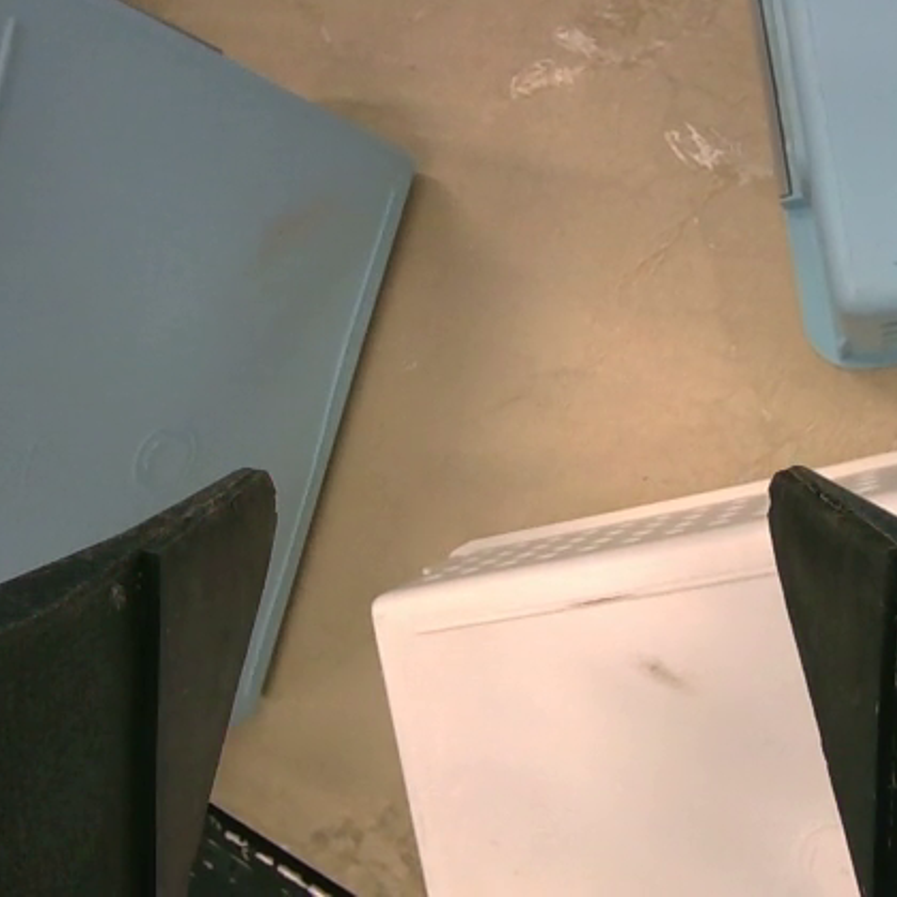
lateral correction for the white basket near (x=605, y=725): right
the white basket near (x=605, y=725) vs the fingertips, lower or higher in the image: lower
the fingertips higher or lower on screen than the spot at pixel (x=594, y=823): higher
